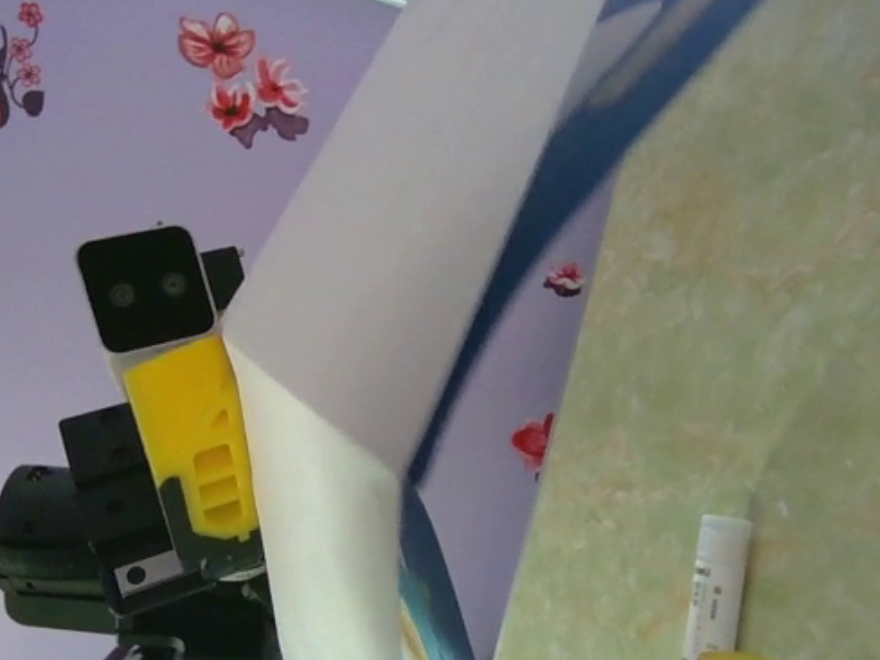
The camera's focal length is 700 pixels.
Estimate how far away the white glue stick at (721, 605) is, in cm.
36.5
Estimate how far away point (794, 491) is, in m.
0.363
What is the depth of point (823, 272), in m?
0.373
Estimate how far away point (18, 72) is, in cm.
63.2
